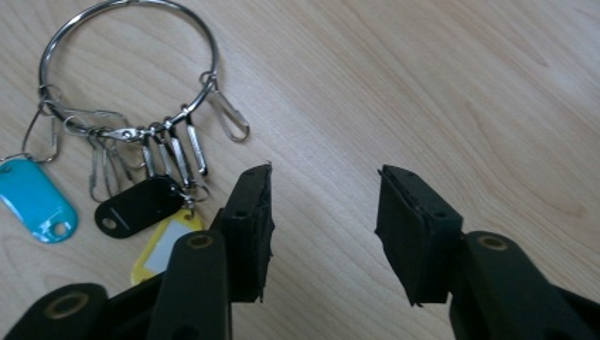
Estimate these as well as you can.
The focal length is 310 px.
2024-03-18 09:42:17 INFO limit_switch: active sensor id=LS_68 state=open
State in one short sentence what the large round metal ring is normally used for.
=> It is used to hold keys or tags together.
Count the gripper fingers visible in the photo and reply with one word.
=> Two
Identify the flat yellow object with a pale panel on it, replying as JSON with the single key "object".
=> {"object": "key tag"}
the black tag near (137,206) further than 10 cm from cam
Format: JSON
=> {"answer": true}
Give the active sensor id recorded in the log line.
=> LS_68
